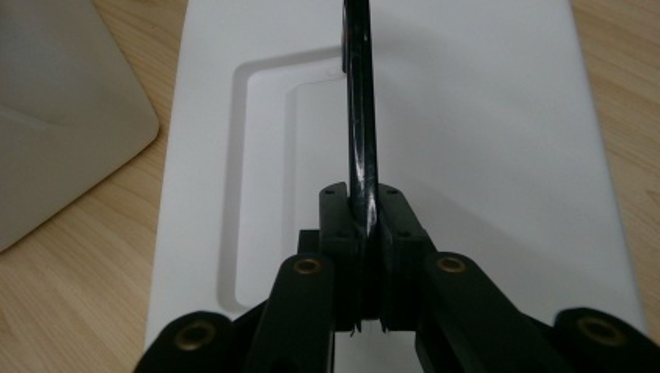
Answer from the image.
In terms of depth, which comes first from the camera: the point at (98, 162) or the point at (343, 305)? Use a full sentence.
Of the two, the point at (98, 162) and the point at (343, 305), the one nearest the camera is the point at (343, 305).

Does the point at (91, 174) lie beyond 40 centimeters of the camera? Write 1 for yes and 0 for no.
0

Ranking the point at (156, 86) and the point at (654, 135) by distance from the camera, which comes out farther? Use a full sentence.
Looking at the point at (156, 86) and the point at (654, 135), the one further back is the point at (156, 86).

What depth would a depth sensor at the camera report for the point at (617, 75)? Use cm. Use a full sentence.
From the look of it, the point at (617, 75) is 18.2 centimeters from the camera.

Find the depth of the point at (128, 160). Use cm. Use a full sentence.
From where the picture was taken, the point at (128, 160) is about 22.1 centimeters away.

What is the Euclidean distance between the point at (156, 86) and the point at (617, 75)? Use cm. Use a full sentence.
Measured in 3D, the distance from the point at (156, 86) to the point at (617, 75) is 28.0 centimeters.

